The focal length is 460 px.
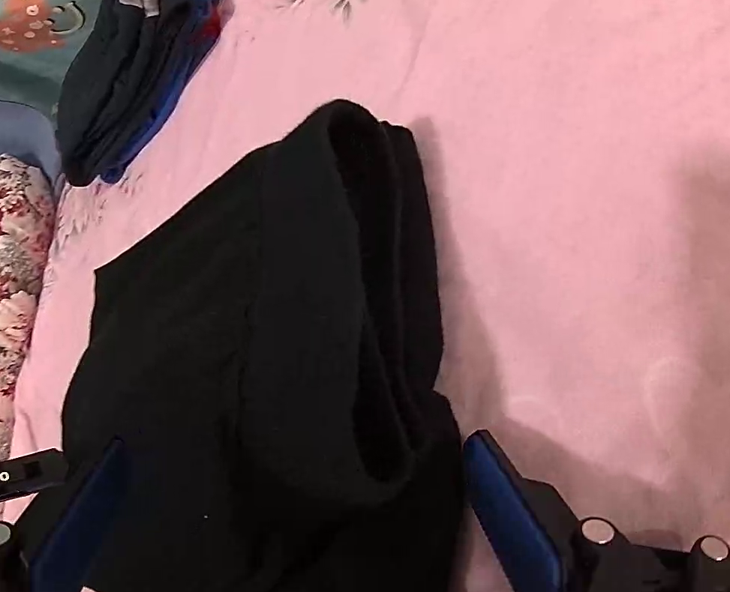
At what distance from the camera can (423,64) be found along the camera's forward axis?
199 millimetres

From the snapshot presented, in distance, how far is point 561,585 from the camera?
0.211ft

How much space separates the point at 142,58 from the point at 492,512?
1.404 feet

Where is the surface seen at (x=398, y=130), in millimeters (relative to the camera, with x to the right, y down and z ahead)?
(15, -66, 176)

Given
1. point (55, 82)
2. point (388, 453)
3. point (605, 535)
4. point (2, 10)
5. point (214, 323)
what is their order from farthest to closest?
point (55, 82), point (2, 10), point (214, 323), point (388, 453), point (605, 535)

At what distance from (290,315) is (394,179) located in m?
0.062

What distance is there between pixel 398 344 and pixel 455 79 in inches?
4.88

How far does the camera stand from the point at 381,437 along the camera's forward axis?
11.1cm

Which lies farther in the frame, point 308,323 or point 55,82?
point 55,82

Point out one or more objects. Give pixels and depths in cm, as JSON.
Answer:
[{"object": "pink floral bedsheet", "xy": [644, 201], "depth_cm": 11.5}]

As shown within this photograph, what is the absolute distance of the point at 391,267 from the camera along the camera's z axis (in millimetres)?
140

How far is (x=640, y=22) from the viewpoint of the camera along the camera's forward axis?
130 millimetres

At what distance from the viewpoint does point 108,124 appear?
37.8 centimetres

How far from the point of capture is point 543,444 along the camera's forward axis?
11.0 centimetres

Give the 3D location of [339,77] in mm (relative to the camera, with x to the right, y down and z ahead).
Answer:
(-11, -124, 241)

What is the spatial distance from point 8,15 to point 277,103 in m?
0.540

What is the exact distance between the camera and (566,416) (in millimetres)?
110

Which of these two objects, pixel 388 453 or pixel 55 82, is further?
pixel 55 82
